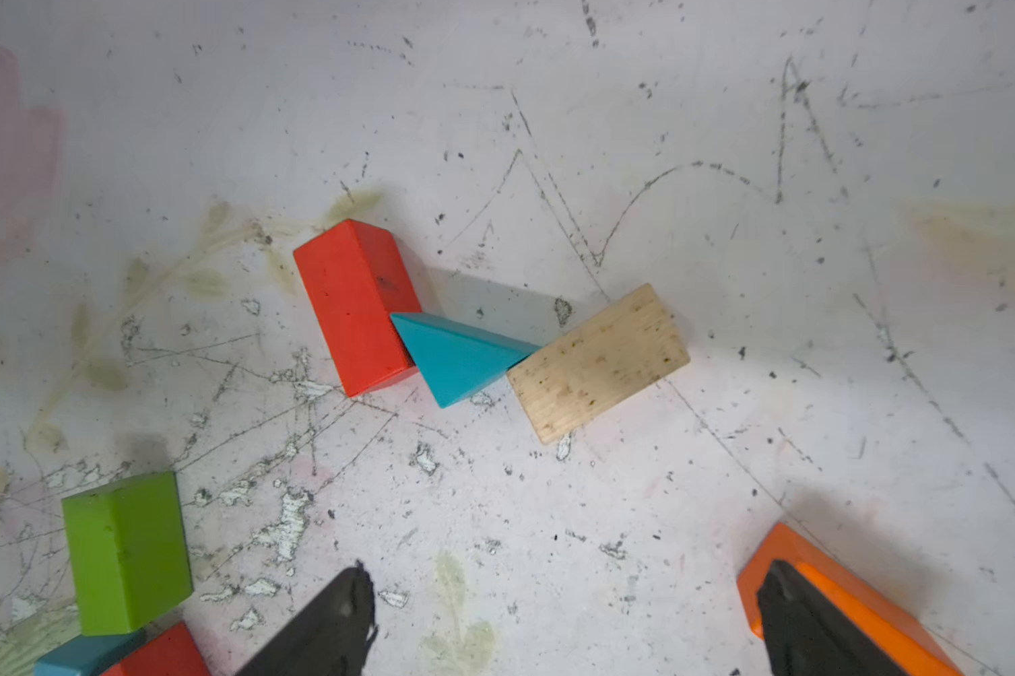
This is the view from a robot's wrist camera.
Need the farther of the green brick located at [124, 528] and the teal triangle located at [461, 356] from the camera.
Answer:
Looks like the green brick.
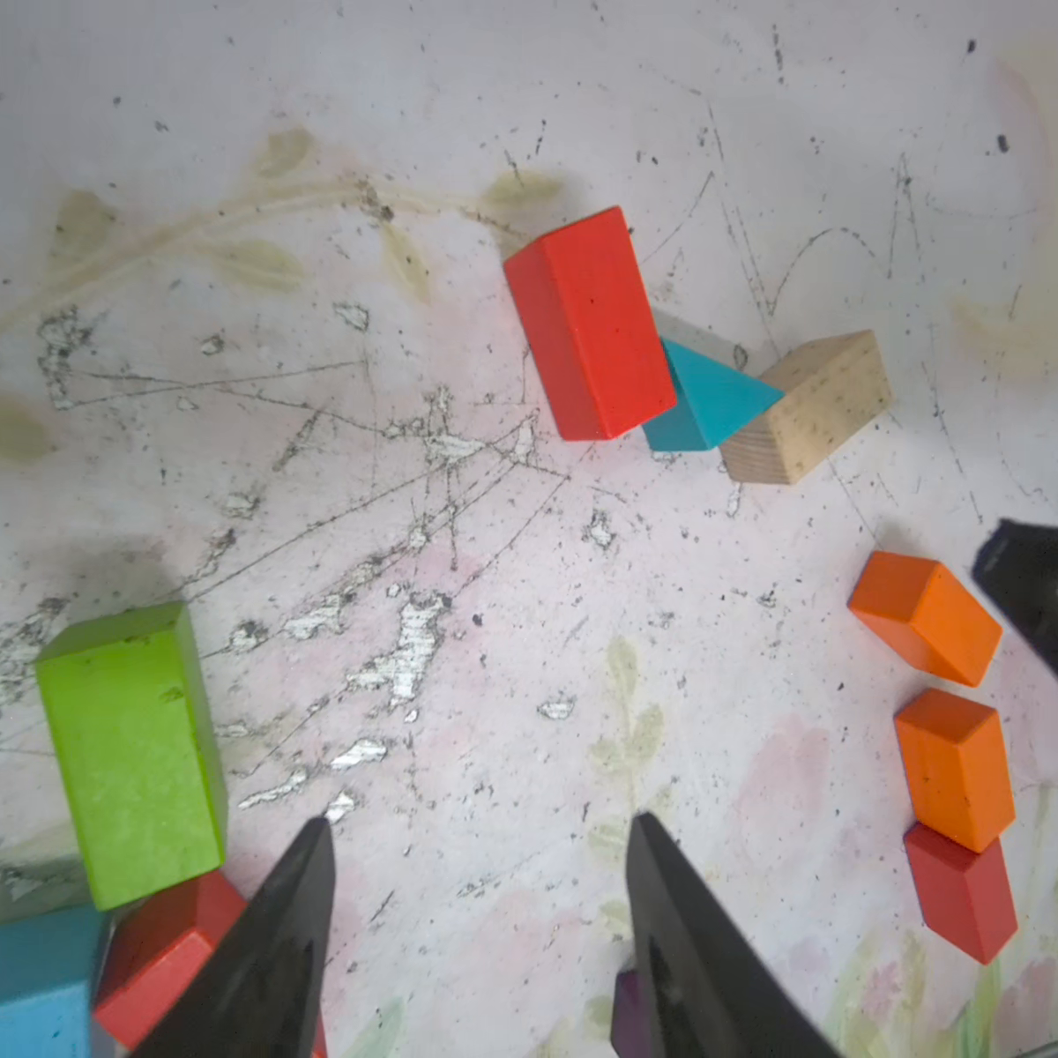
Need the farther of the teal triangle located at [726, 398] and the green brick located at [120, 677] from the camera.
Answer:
Looks like the teal triangle.
